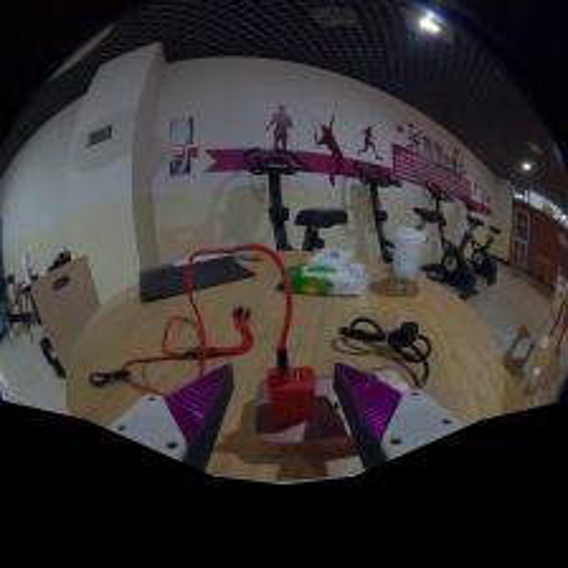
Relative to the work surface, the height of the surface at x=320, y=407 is 3 cm.
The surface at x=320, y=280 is 3 cm above the work surface.
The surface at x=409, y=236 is 14 cm above the work surface.
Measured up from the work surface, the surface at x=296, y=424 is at 3 cm.
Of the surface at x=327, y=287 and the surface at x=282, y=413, the surface at x=327, y=287 is lower.
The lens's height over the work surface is 20 cm.
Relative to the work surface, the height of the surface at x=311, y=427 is 3 cm.
